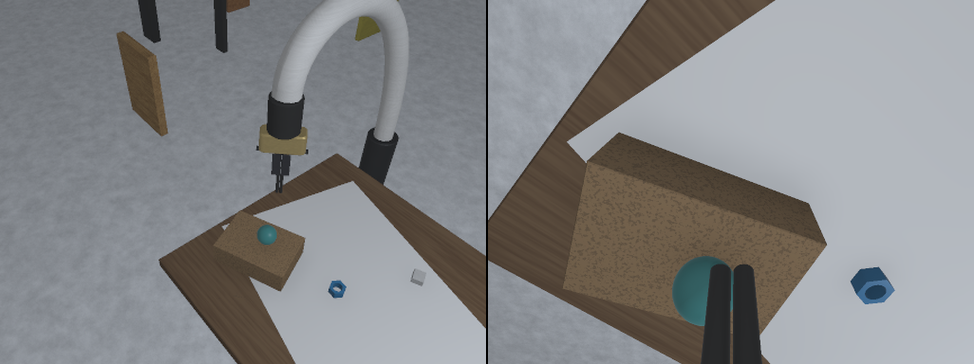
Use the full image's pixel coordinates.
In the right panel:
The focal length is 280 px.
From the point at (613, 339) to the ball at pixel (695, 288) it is 151.8 centimetres.
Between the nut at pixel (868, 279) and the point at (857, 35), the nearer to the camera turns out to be the point at (857, 35).
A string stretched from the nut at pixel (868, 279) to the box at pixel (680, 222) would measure 19.8 centimetres.
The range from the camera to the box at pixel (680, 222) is 19.2 centimetres.
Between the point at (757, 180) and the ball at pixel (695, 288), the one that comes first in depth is the ball at pixel (695, 288).
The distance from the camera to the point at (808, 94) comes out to 20.7 centimetres.
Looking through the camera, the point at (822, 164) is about 23.4 centimetres away.
